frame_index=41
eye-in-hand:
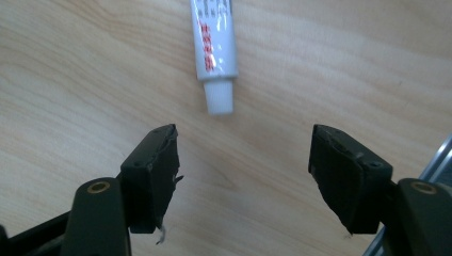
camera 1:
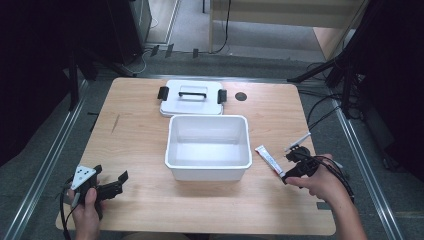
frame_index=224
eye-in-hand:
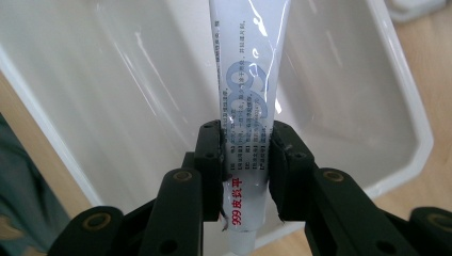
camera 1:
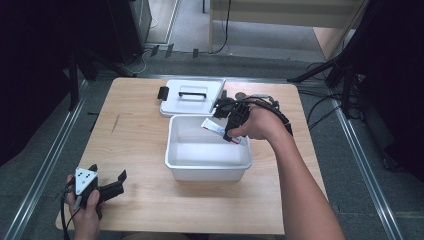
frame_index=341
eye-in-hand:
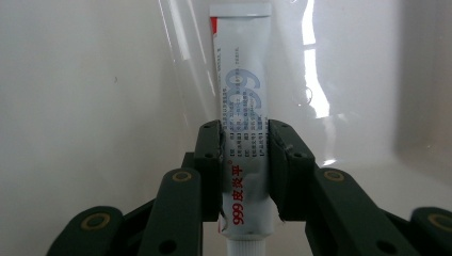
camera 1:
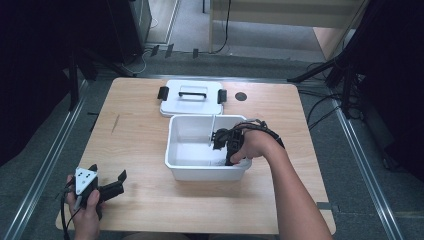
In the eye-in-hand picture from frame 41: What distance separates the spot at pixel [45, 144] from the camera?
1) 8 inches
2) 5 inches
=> 2
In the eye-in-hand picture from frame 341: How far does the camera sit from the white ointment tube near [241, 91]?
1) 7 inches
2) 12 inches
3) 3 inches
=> 3
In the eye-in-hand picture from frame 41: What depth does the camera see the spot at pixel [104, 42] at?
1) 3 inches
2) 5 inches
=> 2
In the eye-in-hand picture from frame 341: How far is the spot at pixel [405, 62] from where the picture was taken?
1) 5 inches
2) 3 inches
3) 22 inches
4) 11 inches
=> 1
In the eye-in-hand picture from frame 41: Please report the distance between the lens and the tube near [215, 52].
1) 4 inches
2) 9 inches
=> 1
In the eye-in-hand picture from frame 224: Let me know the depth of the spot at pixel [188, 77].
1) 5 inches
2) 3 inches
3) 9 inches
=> 3
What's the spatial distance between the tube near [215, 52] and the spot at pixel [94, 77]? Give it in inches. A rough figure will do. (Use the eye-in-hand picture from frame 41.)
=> 3 inches.
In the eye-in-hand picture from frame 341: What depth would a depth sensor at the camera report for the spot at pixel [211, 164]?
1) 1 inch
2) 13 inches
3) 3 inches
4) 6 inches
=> 3
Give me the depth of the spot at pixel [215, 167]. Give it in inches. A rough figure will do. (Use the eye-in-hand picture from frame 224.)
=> 3 inches.
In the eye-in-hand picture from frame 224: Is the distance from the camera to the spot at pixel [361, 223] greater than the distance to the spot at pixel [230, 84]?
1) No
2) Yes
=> 1
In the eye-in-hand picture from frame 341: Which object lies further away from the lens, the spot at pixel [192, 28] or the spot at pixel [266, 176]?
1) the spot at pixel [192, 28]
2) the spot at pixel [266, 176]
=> 1
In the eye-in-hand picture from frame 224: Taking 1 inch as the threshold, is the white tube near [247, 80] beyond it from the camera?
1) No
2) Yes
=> 2
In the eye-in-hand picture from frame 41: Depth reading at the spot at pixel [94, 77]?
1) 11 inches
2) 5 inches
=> 2
